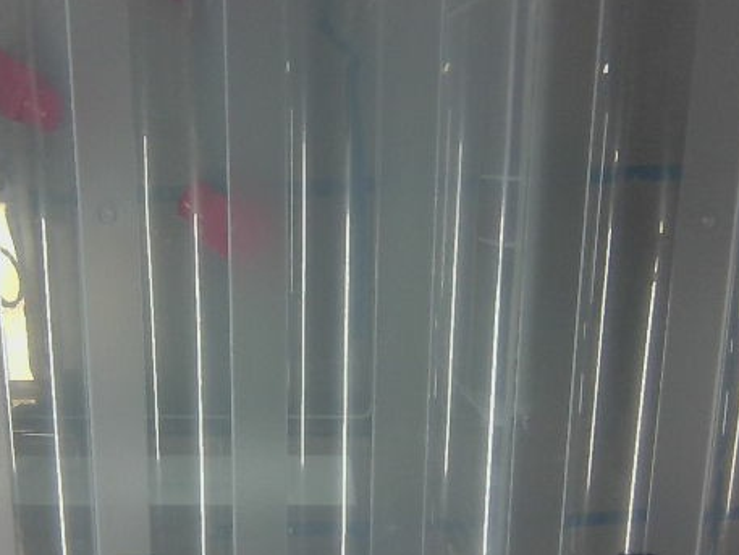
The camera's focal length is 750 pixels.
From where this photo was taken, how far away is the point at (110, 429)? Reply in plain English.
Along the camera's viewing axis, the point at (110, 429) is 32.2 centimetres out.
What depth does the camera see the point at (67, 131) at? Reply in plain English.
In camera coordinates, the point at (67, 131) has a depth of 29.9 centimetres.
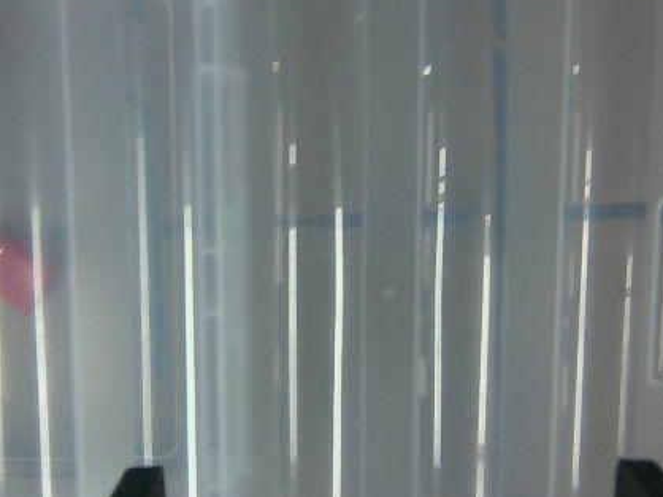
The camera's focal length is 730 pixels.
From where this photo was taken, how far away is the point at (392, 110)? Reply in plain English.
Along the camera's viewing axis, the point at (392, 110) is 48.5 centimetres out.
What depth does the camera see the point at (625, 326) at? Reply in plain English.
In camera coordinates, the point at (625, 326) has a depth of 51.9 centimetres.
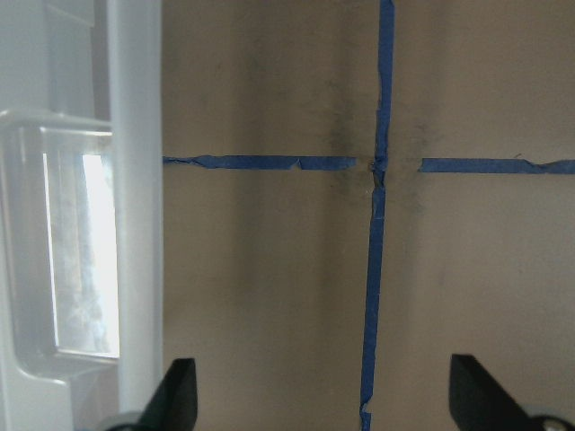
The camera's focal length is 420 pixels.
From where this photo was taken, how far away is the point at (430, 252)? Reply in plain English.
Along the camera's viewing axis, the point at (430, 252) is 31.1 centimetres out.
What depth does the camera see the point at (97, 75) at? Reply in plain English.
In camera coordinates, the point at (97, 75) has a depth of 29.5 centimetres.
